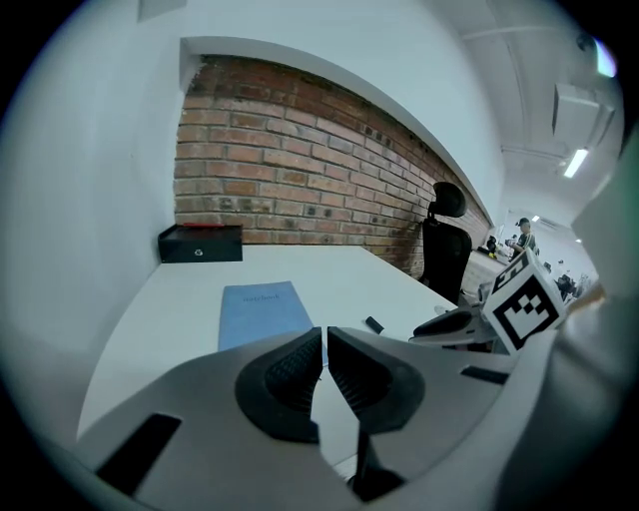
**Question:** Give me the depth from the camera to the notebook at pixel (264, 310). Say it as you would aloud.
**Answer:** Twenty-five centimetres

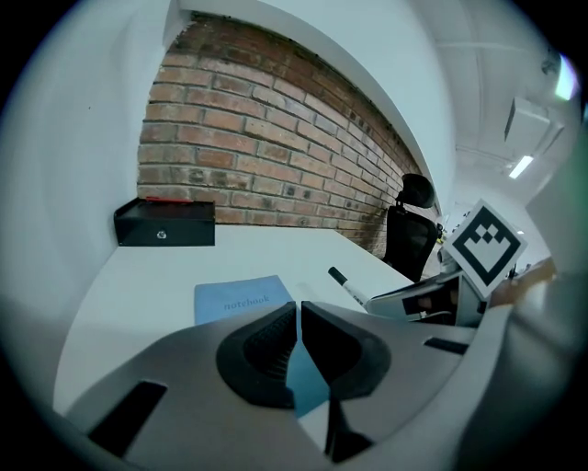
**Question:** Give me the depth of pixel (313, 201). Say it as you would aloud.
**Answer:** Fifty-nine centimetres

